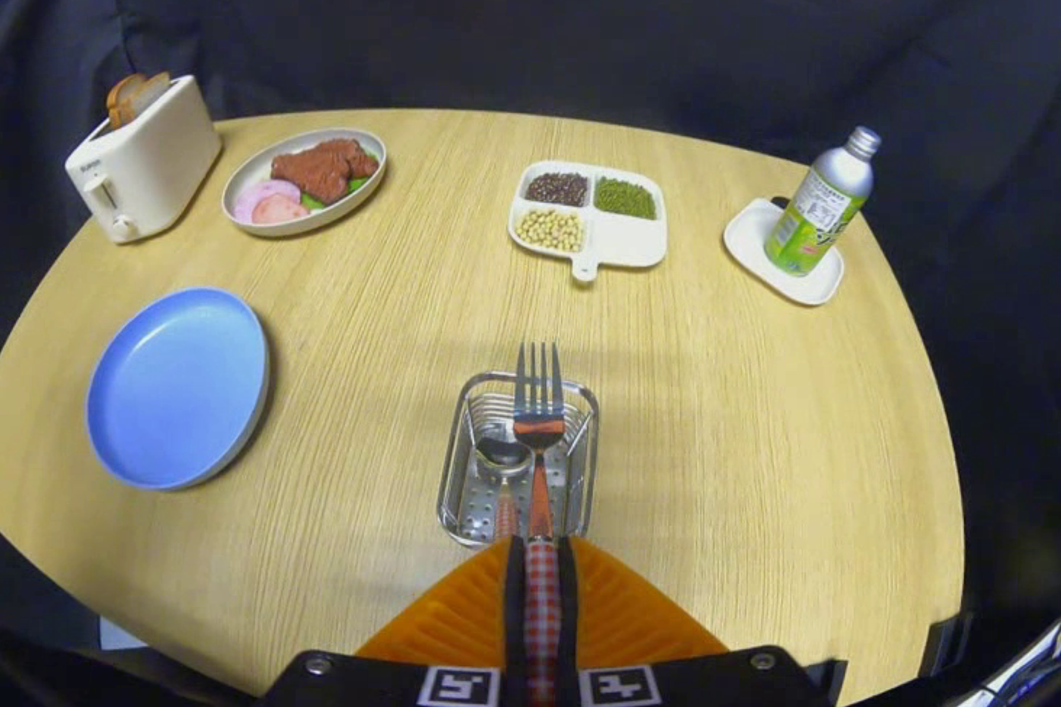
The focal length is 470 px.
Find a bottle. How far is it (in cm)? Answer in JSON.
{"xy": [837, 189], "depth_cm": 32.5}
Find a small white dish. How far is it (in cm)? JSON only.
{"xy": [810, 290], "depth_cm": 41.1}
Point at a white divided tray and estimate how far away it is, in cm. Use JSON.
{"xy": [623, 239], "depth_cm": 42.1}
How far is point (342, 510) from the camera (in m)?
0.289
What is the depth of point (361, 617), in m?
0.247
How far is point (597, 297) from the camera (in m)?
0.397
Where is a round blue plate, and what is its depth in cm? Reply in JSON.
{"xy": [179, 377], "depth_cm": 31.8}
